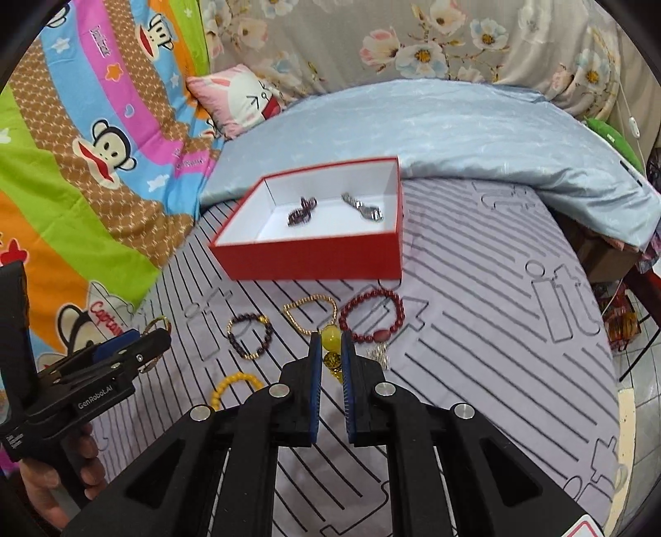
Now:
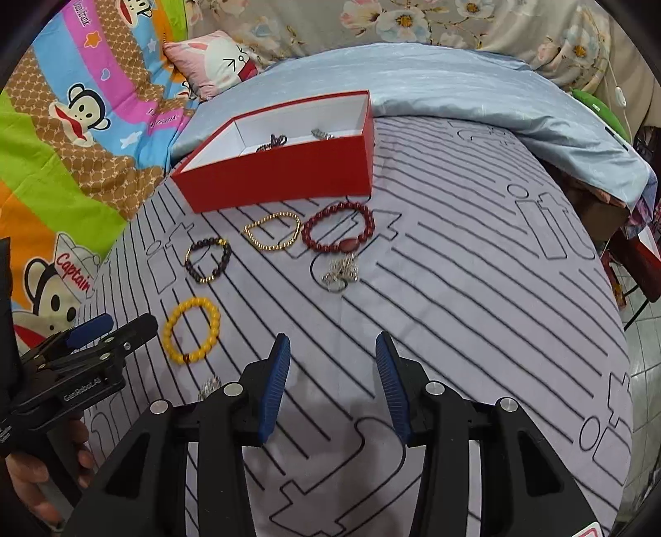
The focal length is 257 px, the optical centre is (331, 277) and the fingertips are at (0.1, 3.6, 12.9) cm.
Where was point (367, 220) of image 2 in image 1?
[398, 309]
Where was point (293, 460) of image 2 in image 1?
[332, 510]
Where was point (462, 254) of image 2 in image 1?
[480, 345]
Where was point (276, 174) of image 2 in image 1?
[312, 258]
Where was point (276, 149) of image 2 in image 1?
[312, 238]
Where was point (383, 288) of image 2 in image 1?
[410, 377]
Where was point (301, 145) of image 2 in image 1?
[337, 238]
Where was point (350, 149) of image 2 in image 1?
[383, 243]
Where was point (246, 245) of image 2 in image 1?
[287, 326]
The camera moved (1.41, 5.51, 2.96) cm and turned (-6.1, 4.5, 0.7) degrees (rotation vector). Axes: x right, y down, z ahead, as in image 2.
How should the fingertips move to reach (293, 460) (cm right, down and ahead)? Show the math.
Match in image 1: (332, 510)
Lens distortion: too large to triangulate
Depth by eye ~ 12.5 cm
Right of the camera ~ -2.3 cm
Down from the camera ~ 11.1 cm
From the fingertips = (right, down, depth) - fingertips = (-2.3, 11.1, 12.5) - (0.1, 3.6, 12.9) = (-2.4, 7.5, -0.4) cm
Between the fingers? no
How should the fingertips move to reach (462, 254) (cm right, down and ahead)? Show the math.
Match in image 1: (480, 345)
Lens distortion: too large to triangulate
Depth by eye ~ 18.3 cm
Right of the camera ~ 10.3 cm
Down from the camera ~ -1.8 cm
From the fingertips = (right, down, depth) - fingertips = (10.3, -1.8, 18.3) - (0.1, 3.6, 12.9) = (10.2, -5.4, 5.4) cm
Between the fingers? no
